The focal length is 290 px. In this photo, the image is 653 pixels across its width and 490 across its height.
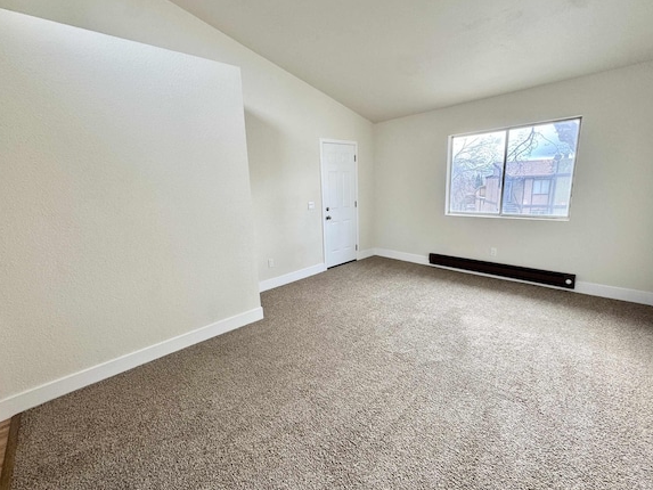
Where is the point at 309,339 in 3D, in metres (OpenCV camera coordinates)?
(-0.17, 0.91, 2.78)

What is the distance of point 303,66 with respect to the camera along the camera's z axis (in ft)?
12.6

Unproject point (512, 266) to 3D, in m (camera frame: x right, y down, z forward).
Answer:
(2.59, 0.29, 4.14)

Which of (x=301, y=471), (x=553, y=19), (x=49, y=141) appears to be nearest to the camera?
(x=301, y=471)

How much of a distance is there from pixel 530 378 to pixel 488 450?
85 centimetres

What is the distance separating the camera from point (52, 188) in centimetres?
195

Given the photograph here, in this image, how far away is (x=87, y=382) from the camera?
218cm

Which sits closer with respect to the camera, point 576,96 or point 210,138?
point 210,138

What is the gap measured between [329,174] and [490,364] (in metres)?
3.47

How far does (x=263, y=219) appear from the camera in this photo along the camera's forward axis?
13.2ft

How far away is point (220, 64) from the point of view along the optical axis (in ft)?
8.59

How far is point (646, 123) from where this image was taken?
9.93ft

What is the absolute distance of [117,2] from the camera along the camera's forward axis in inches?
110

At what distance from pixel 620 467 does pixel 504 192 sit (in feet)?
11.0

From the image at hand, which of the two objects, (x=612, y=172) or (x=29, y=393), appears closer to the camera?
(x=29, y=393)

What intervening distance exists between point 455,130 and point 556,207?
1.72m

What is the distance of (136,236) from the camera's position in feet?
7.60

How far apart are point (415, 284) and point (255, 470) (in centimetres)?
320

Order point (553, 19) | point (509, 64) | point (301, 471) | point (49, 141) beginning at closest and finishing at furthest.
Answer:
point (301, 471) < point (49, 141) < point (553, 19) < point (509, 64)

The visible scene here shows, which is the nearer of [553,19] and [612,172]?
[553,19]

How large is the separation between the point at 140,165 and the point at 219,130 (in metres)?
0.77

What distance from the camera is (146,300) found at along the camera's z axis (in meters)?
2.42

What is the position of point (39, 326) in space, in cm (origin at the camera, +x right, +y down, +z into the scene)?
(-205, 58, 197)
